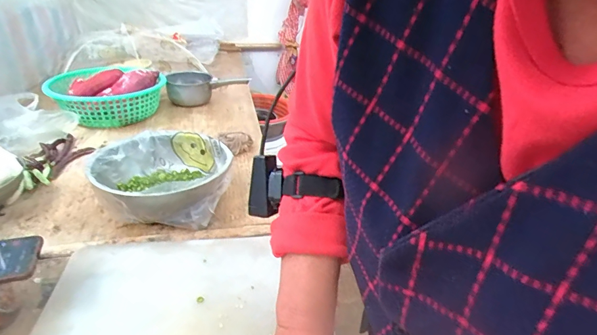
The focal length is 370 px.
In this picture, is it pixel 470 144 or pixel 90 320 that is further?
pixel 90 320

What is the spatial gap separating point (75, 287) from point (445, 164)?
569mm

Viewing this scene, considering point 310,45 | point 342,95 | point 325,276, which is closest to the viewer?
point 342,95

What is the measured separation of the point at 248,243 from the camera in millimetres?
647

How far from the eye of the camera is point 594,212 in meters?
0.138

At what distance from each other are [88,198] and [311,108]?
25.69 inches

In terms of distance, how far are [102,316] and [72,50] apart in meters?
1.131

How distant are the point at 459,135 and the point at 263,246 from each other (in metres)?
0.485

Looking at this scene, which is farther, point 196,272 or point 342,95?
point 196,272

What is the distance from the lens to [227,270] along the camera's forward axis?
594 millimetres

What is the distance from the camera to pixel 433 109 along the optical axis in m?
0.210

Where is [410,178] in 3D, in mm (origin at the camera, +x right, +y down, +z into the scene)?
(70, 7, 229)

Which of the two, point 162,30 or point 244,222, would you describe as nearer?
point 244,222

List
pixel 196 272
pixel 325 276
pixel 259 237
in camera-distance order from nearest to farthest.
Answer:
pixel 325 276, pixel 196 272, pixel 259 237

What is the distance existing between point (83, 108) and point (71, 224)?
1.488ft

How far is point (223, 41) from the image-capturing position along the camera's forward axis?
1.897 m

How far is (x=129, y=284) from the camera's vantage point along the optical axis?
562mm

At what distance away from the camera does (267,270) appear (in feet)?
1.934

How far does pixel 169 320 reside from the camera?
0.515 meters

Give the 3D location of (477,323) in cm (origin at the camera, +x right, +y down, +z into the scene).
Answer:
(9.0, 7.8, 18.4)

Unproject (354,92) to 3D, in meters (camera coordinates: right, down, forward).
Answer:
(0.036, -0.049, 0.238)

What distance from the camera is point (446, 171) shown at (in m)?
0.210

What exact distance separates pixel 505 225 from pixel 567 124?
4.9 cm
